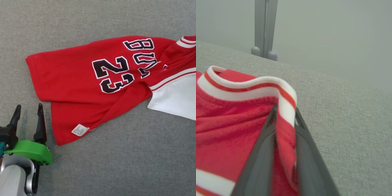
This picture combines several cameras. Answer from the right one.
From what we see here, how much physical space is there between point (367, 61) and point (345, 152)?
0.446m

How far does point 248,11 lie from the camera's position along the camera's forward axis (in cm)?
45.4

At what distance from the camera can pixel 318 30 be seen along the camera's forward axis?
0.464 m

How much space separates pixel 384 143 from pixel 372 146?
0.020m

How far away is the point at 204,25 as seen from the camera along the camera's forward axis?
50.1cm

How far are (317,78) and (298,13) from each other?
297 mm

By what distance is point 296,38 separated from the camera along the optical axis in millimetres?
493

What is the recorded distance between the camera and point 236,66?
23.6cm

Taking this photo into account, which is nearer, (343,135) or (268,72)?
(343,135)

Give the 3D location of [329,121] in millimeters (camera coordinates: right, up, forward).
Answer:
(46, -31, 184)

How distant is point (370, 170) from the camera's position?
14.8 cm

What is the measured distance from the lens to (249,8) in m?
0.446

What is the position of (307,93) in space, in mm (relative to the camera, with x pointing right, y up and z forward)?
(21, 7, 218)

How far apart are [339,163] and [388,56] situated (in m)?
0.481

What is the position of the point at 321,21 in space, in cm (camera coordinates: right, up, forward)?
(8.9, 24.9, 44.3)

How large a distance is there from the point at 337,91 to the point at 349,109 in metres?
0.040

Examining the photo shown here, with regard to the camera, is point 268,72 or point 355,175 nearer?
point 355,175

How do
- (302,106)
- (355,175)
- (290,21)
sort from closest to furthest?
1. (355,175)
2. (302,106)
3. (290,21)

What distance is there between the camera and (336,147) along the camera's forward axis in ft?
0.517

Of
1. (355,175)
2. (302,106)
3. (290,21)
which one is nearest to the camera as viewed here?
(355,175)

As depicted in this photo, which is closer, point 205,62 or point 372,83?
point 205,62

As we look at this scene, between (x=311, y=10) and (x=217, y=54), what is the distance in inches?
12.91

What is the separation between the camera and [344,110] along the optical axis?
0.207 m
